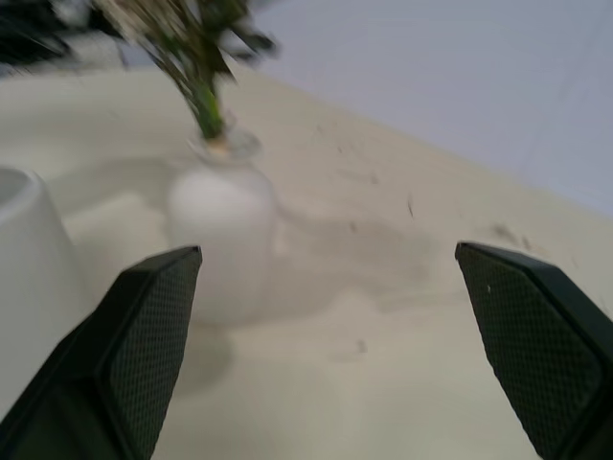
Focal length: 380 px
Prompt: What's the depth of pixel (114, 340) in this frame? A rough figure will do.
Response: Looks like 6 cm.

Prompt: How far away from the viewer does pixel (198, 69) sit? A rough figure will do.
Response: Close to 21 cm.

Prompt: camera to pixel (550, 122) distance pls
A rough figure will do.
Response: Roughly 55 cm from the viewpoint.

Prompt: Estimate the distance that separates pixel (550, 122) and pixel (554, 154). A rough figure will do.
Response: About 5 cm, straight-line.

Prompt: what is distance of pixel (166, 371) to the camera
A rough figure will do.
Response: Maybe 8 cm.

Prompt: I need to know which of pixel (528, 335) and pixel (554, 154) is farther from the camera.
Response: Looks like pixel (554, 154).

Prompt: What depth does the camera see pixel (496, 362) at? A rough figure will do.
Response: Looks like 8 cm.

